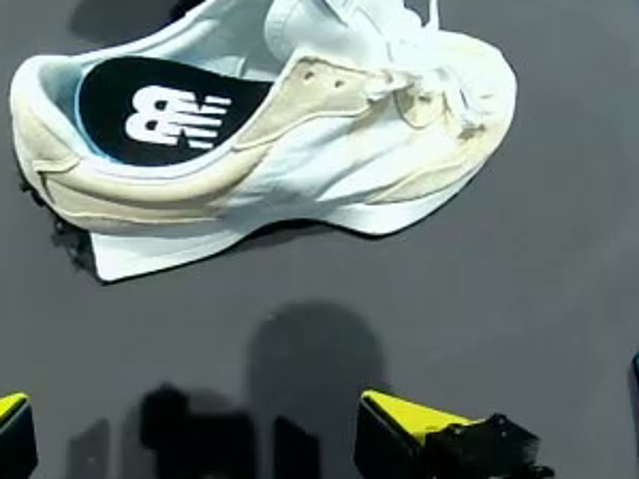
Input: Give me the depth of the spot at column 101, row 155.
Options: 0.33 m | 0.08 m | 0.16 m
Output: 0.16 m
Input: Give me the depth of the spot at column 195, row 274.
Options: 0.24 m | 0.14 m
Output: 0.24 m
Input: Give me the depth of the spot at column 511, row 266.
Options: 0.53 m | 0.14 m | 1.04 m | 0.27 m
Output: 0.27 m
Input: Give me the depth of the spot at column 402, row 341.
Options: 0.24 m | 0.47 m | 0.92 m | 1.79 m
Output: 0.24 m
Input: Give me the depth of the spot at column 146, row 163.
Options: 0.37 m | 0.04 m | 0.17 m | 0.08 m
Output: 0.17 m
